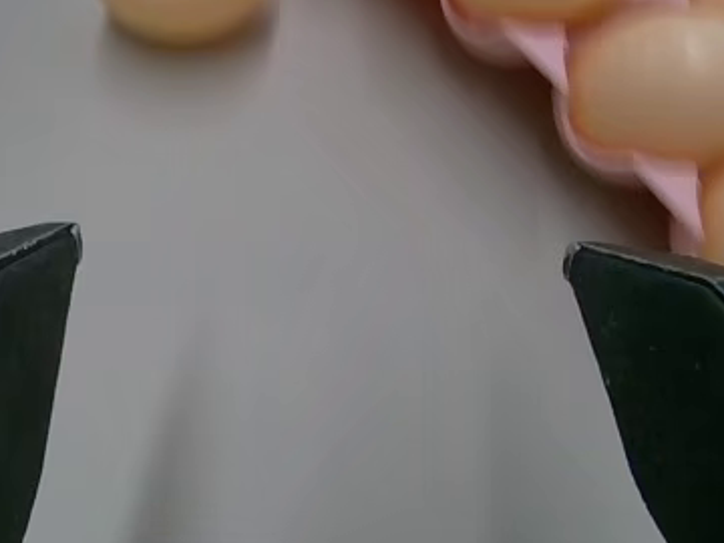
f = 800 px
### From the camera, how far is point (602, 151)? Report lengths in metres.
0.198

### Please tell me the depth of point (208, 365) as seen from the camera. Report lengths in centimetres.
17.9

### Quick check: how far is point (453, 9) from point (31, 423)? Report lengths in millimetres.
163

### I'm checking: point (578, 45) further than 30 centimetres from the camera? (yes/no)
No

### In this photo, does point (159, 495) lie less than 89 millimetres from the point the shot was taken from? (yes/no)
No

